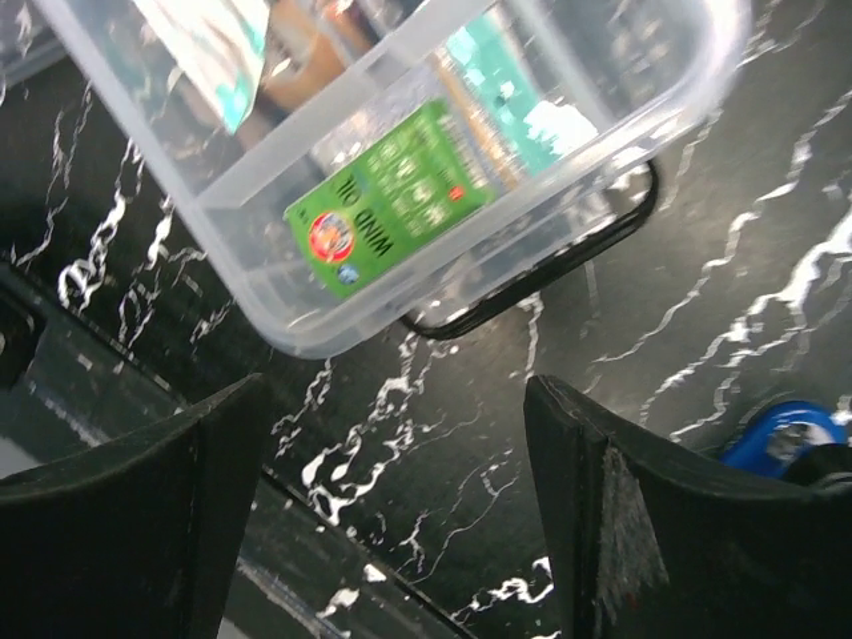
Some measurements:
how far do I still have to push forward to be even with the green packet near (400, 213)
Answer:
3.8 cm
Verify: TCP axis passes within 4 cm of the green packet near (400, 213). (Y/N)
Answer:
Y
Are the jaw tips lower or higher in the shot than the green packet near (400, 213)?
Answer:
lower
